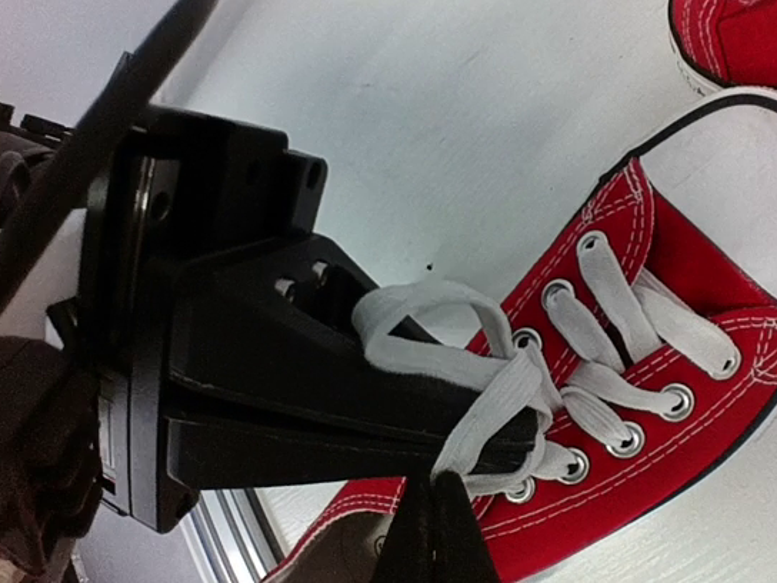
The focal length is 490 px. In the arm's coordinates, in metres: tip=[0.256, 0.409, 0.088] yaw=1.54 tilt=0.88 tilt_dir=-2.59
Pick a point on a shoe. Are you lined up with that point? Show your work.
Shoe: pixel (670, 319)
Where the gripper would land if lowered straight down: (447, 487)
Offset right in the picture ≈ 0.041 m
Offset up in the picture ≈ 0.034 m
Picture right, in the arm's axes = (cos(yaw), sin(yaw)) = (cos(1.54), sin(1.54)) = (0.031, 1.000)
Picture up, in the arm's axes = (-sin(yaw), cos(yaw)) = (-1.000, 0.031)
Move = offset right × picture right + offset up × picture up = 0.041 × (0.031, 1.000) + 0.034 × (-1.000, 0.031) = (-0.033, 0.042) m
Target = tip + move = (0.256, 0.409) + (-0.033, 0.042) = (0.223, 0.451) m
Distance to move = √((-0.033)² + 0.042²) = 0.053 m
Lined up (within 0.02 m)? 0.053 ≥ 0.02, so no
